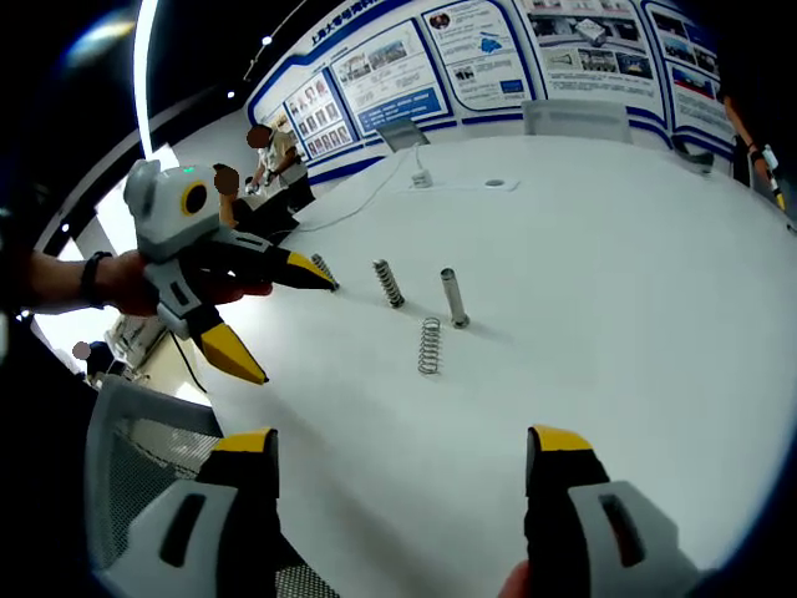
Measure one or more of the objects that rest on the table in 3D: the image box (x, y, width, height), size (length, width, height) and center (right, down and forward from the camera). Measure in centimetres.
metal pin: [441, 268, 28, 61], [1.3, 1.3, 5.5], [4.7, 0.2, 21.7] cm

